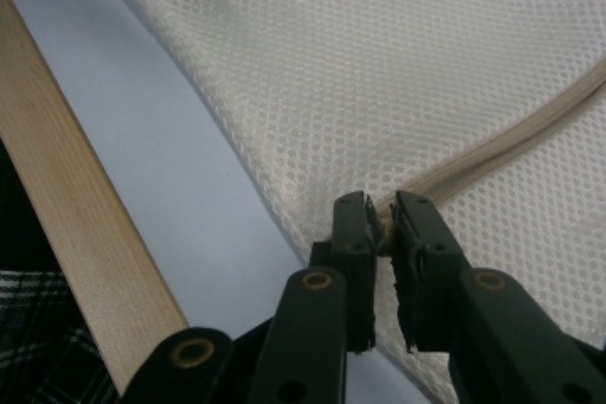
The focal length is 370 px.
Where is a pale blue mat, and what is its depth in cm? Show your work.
Pixel: (162, 194)
Edges: (111, 178), (211, 118)
Size in the image = sqrt((211 - 111)^2 + (178 - 118)^2) = 117 px
True size ≈ 4.4 cm
Depth = focal length * true size / size in the image = 370 * 4.4 / 117 = 13.9 cm
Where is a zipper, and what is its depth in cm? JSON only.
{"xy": [532, 127], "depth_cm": 12.7}
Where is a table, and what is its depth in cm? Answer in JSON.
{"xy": [61, 194], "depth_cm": 13.3}
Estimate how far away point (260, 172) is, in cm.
11.4
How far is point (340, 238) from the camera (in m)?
0.079
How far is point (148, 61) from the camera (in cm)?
14.2
